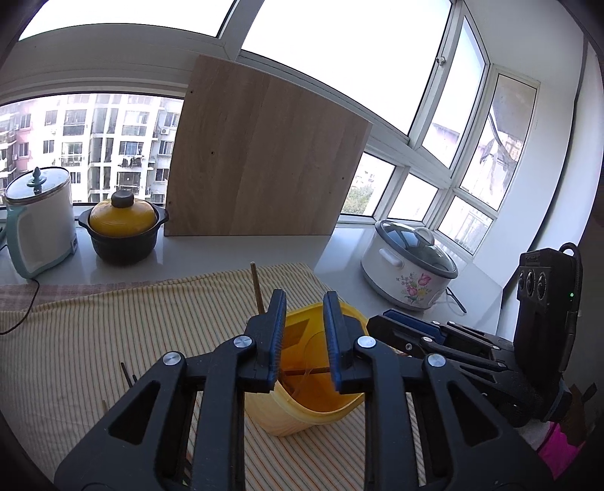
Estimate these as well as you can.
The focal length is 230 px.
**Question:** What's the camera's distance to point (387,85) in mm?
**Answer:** 731

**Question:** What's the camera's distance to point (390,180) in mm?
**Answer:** 1058

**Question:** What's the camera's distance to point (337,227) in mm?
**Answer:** 910

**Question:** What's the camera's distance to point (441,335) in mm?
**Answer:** 151

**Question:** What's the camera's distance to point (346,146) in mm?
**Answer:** 658

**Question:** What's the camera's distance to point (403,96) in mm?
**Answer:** 812

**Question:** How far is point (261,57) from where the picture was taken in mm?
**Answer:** 450

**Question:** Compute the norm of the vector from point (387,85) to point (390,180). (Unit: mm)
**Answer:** 469

